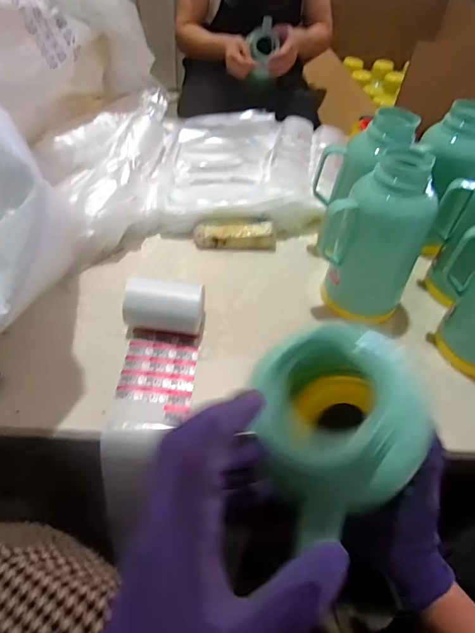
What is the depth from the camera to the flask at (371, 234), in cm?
67.5
